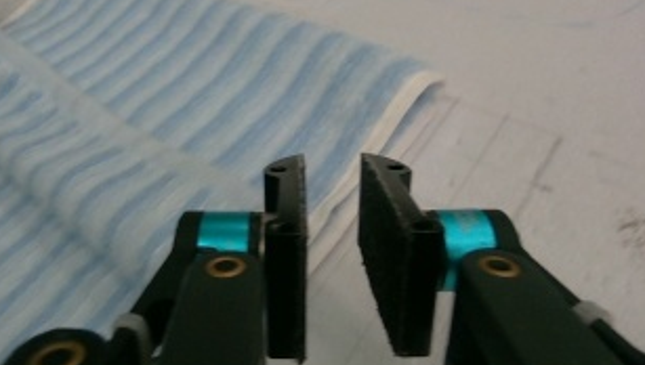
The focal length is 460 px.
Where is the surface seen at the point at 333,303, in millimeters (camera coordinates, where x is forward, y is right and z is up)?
(143, 3, -38)

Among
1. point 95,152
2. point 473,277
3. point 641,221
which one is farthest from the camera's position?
point 95,152

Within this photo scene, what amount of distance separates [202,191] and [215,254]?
4.09 inches

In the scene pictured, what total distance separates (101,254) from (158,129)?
2.55 inches

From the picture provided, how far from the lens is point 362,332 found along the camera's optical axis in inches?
5.38

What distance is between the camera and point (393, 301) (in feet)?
0.268

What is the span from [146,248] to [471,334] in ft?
0.392

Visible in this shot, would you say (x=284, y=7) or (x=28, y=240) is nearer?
(x=28, y=240)

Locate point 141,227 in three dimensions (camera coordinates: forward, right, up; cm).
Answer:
(15.9, -6.5, -1.6)

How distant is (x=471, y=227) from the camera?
0.265ft

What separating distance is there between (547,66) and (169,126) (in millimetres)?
161

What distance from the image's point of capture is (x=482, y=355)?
0.209 feet

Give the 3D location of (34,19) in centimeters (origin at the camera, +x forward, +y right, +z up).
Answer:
(28.1, -18.8, 10.6)

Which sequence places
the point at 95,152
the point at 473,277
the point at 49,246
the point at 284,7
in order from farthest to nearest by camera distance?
1. the point at 284,7
2. the point at 95,152
3. the point at 49,246
4. the point at 473,277

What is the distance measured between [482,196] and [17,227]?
0.181 metres

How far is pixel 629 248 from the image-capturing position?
14.1 centimetres

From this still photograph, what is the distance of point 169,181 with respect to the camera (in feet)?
0.573

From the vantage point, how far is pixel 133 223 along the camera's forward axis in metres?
0.161

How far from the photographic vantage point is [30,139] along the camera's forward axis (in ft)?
0.658

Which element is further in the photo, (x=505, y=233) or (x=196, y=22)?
(x=196, y=22)

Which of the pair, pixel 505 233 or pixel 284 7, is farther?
pixel 284 7

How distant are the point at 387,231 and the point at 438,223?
11mm

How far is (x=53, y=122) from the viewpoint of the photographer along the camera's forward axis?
0.207m
